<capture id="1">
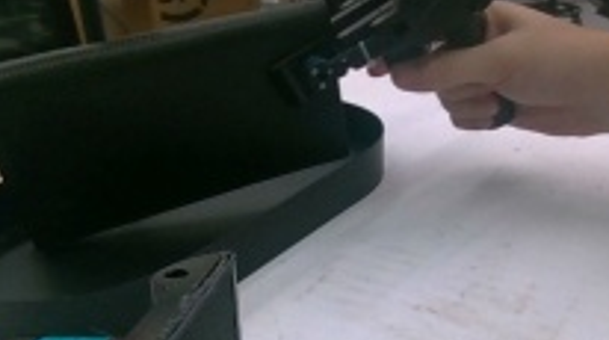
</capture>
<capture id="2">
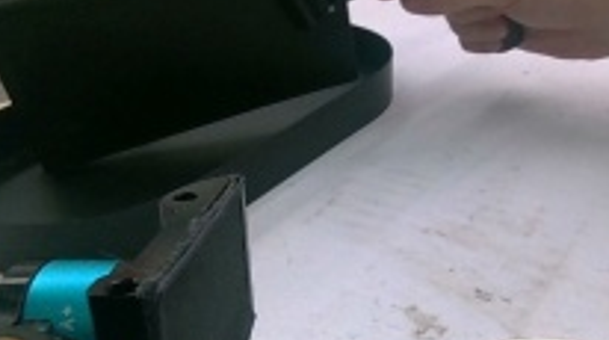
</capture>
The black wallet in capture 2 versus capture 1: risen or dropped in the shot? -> Risen.
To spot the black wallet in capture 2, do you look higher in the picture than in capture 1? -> Yes.
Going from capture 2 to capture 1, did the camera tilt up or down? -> Up.
